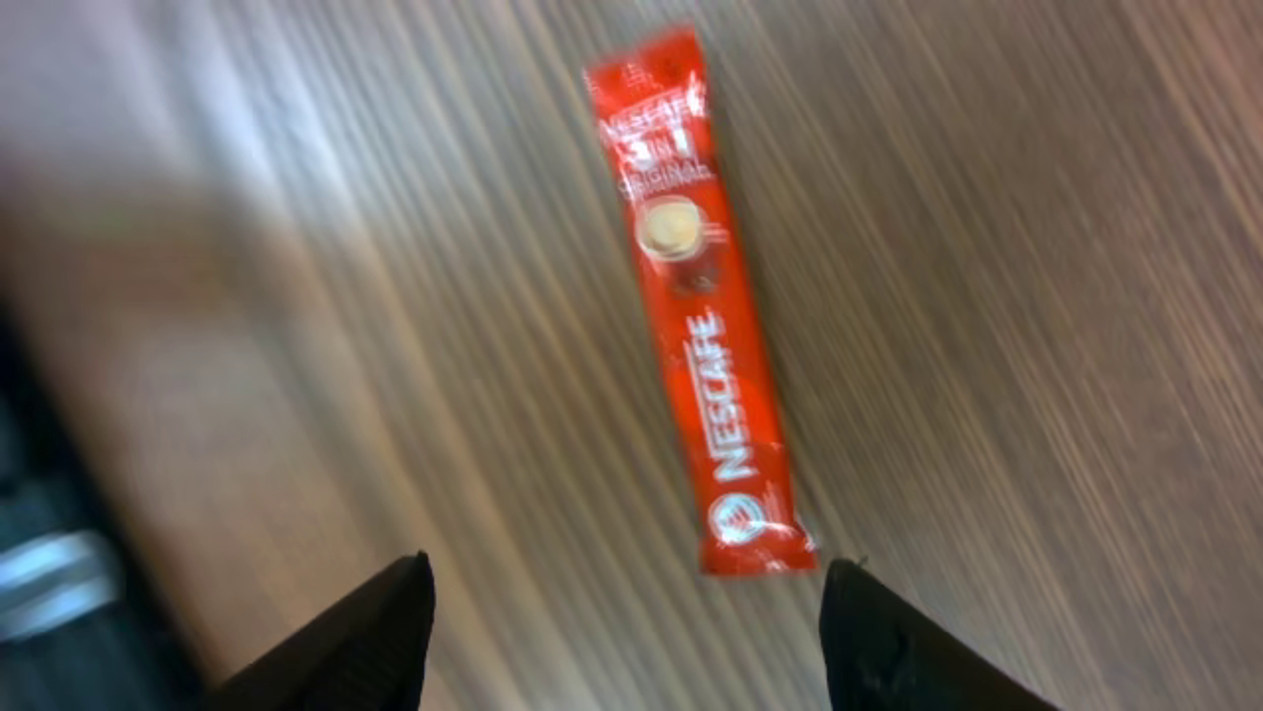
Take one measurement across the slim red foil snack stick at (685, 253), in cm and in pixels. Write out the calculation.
Actual size: about 15.7 cm
Opposite edges: (640, 50), (758, 574)
Apparent size = sqrt((758 - 640)^2 + (574 - 50)^2) = 537 px
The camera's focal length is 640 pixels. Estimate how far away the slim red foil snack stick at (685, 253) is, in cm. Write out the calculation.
Distance from the camera = focal length * actual size / apparent size = 640 * 15.7 / 537 = 18.7 cm
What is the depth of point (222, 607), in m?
0.225
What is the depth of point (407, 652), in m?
0.086
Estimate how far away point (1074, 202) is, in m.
0.171
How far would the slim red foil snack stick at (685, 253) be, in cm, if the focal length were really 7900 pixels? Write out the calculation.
Distance from the camera = focal length * actual size / apparent size = 7900 * 15.7 / 537 = 231.0 cm
